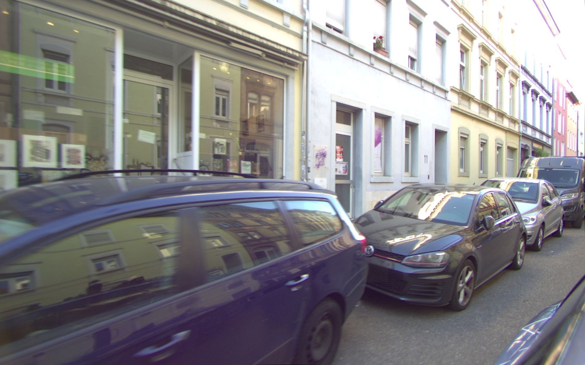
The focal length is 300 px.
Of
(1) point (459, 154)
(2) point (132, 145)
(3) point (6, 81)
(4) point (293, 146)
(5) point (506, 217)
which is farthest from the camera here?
(1) point (459, 154)

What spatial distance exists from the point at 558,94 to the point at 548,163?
25.3 metres

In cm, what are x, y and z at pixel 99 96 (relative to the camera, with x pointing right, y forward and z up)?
(-571, 915, 240)

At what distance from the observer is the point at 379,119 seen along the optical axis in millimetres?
9758

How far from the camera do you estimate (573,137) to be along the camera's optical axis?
111 ft

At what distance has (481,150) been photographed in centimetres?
1615

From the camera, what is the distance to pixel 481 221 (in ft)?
13.3

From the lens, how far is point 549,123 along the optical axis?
2656cm

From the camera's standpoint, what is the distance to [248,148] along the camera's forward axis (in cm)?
735

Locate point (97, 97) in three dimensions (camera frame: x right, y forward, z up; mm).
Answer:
(-5757, 9105, 2369)

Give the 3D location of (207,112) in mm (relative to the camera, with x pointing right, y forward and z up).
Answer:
(-2942, 10940, 2314)

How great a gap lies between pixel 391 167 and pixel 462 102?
21.7 ft

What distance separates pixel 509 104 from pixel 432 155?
1084 centimetres

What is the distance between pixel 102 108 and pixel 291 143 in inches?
246

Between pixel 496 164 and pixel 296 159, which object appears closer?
pixel 296 159

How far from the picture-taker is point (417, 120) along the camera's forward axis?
10.8m

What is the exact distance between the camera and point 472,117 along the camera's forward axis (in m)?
14.5

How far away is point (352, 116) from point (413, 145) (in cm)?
350

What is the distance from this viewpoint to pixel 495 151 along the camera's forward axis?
16700 mm

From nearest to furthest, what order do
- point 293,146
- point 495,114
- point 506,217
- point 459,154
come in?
1. point 506,217
2. point 293,146
3. point 459,154
4. point 495,114

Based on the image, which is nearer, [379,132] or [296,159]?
[296,159]

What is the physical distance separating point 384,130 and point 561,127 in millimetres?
31451

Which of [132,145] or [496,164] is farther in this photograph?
[496,164]
